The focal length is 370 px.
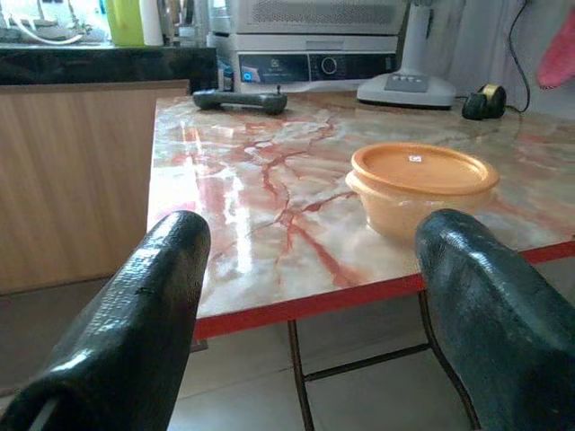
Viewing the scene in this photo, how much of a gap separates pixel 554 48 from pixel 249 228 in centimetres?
86.4

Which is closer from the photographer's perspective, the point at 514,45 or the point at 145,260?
the point at 145,260

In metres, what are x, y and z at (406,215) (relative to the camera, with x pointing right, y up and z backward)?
(0.095, -0.001, -0.299)

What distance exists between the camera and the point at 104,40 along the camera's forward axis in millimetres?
1232

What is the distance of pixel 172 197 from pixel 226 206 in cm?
6.4

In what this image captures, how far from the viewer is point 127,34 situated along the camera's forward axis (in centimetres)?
112.5

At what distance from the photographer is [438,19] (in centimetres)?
109.0

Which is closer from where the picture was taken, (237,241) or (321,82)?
(237,241)

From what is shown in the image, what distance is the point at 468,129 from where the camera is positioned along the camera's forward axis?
0.68 m

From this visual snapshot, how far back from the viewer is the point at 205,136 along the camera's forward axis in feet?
1.97

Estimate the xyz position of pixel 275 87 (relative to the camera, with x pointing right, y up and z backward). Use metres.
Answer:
(-0.047, 0.388, -1.123)

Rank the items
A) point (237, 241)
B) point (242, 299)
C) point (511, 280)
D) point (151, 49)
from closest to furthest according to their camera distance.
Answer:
1. point (511, 280)
2. point (242, 299)
3. point (237, 241)
4. point (151, 49)

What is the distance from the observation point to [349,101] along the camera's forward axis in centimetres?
91.1

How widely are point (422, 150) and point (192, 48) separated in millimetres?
955

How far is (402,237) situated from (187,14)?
1154 mm

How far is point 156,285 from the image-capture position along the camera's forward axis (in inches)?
2.72

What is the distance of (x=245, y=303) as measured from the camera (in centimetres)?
24.7

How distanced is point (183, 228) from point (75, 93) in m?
1.21

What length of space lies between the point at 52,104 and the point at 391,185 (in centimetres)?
114.1

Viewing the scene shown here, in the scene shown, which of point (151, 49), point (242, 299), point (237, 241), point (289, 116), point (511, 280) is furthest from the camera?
point (151, 49)

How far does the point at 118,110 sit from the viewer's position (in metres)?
1.13

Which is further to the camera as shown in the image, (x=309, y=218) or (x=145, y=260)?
(x=309, y=218)

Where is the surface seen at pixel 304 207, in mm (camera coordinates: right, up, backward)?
(14, 6, -377)
